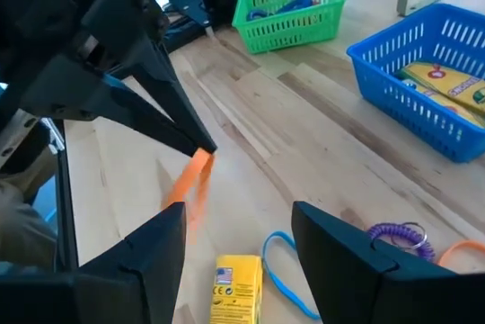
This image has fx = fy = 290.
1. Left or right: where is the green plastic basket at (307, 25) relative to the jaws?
It's right for the green plastic basket at (307, 25).
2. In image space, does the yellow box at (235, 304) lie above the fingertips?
No.
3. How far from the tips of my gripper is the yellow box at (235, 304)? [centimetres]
About 14.4 cm.
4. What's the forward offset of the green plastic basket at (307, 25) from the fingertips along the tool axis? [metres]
About 0.344 m.
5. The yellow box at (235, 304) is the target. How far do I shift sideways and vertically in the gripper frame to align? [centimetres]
The alignment correction needed for the yellow box at (235, 304) in the gripper's frame is 0.3 cm right and 12.4 cm down.
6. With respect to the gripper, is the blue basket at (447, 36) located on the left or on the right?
Right.
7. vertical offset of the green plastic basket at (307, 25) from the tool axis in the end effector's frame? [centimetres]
Move the gripper 9.0 cm up.
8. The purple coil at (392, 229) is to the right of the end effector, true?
Yes
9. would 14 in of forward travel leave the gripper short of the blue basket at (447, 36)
No
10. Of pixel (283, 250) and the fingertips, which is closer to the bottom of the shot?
Pixel (283, 250) is closer to the bottom edge than the fingertips.
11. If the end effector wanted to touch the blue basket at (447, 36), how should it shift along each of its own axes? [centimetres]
Go 22.8 cm right, 7.2 cm up and 23.1 cm forward.
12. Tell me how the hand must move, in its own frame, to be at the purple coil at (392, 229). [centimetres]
The fingertips will meet the purple coil at (392, 229) after a gripper-frame move of 12.5 cm right, 7.3 cm down and 9.6 cm forward.
